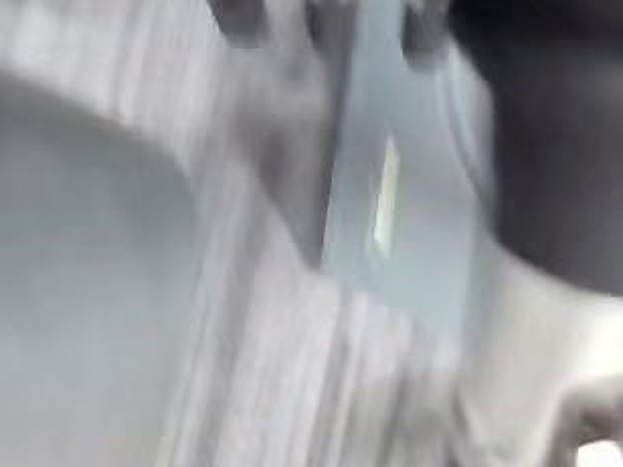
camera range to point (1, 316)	14 centimeters
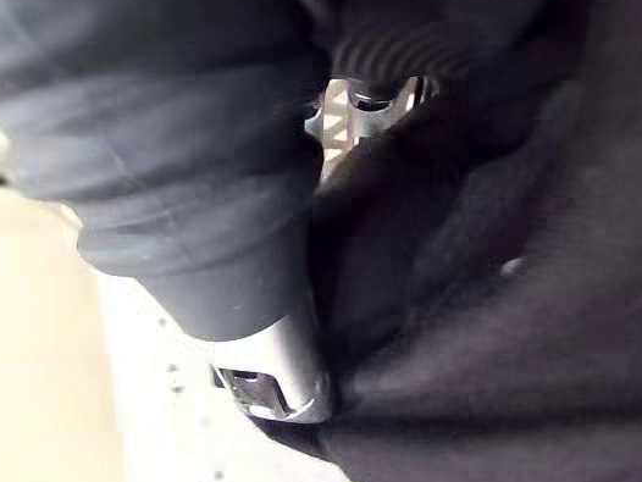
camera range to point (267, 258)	6 centimeters
